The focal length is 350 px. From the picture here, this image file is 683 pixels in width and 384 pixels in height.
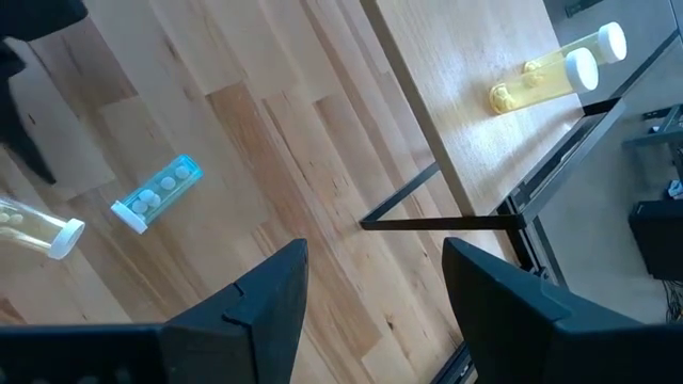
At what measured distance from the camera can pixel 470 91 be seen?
0.25 meters

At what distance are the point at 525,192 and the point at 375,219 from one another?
0.16 meters

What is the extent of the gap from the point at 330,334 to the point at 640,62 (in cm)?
388.7

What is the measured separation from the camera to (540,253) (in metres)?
0.52

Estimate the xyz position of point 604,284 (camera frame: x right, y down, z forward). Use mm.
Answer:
(1721, 621, 2307)

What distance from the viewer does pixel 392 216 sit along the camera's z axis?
0.39m

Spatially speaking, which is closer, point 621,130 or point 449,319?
point 449,319

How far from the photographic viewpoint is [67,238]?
0.23m

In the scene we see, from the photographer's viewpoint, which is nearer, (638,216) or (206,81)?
(206,81)

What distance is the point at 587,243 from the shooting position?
2.23 m

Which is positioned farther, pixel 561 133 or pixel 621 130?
pixel 621 130

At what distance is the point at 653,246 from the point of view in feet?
8.65

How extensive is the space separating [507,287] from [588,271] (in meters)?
2.66

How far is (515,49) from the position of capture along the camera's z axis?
0.935 feet

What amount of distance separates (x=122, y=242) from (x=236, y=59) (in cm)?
17.8

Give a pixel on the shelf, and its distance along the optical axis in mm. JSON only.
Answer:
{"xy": [459, 117], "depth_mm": 237}

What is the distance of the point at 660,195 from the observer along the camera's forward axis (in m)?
2.70

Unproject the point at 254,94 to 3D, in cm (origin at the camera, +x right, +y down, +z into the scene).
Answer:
(-8.6, -8.9, 31.3)
